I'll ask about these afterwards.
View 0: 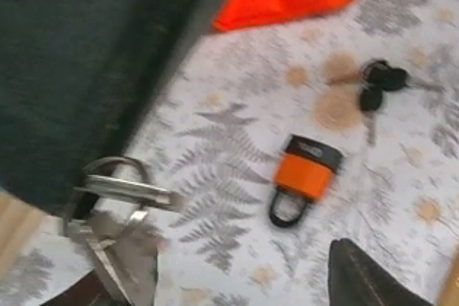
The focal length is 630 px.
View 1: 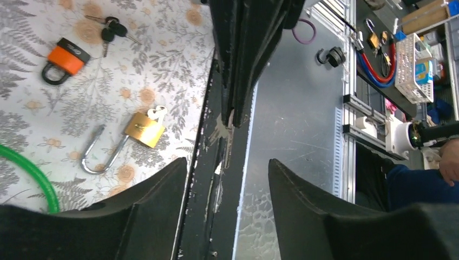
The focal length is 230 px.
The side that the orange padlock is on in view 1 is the left.
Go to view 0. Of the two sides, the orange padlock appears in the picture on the right.
